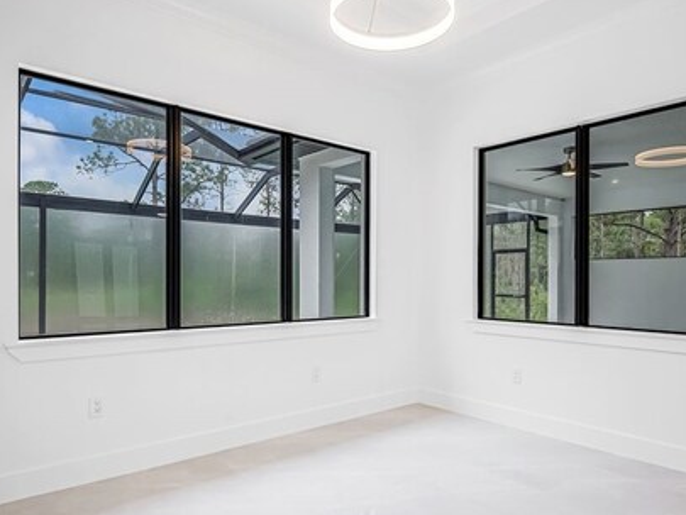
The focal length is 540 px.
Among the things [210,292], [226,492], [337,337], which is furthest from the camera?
[337,337]

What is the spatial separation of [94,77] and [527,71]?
3230 millimetres

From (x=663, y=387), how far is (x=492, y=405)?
139cm

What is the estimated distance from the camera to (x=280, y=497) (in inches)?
116

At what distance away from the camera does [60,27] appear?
3.21m

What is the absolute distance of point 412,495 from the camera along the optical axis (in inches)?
118

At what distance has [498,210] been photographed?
4.87m

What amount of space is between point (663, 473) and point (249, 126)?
12.1ft

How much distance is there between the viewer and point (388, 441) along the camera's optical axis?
13.1 ft

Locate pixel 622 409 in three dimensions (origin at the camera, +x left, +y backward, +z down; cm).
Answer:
(-197, -377, 107)

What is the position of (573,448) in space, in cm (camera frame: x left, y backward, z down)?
(-168, -388, 140)

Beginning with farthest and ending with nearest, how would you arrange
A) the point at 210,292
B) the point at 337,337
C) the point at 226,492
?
1. the point at 337,337
2. the point at 210,292
3. the point at 226,492

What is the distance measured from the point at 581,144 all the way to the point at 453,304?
1715 mm

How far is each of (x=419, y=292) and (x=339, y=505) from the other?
2.77 metres

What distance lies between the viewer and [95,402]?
10.5 ft

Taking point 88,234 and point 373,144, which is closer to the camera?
point 88,234

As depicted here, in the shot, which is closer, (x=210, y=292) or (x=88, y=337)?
(x=88, y=337)

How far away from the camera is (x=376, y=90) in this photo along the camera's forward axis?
16.6 feet

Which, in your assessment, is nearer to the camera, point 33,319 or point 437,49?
point 33,319

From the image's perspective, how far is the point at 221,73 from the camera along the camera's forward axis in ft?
13.0

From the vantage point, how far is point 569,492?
10.1ft

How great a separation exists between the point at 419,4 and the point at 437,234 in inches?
79.2

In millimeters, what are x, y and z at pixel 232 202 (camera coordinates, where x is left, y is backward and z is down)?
(820, -4062, -401)
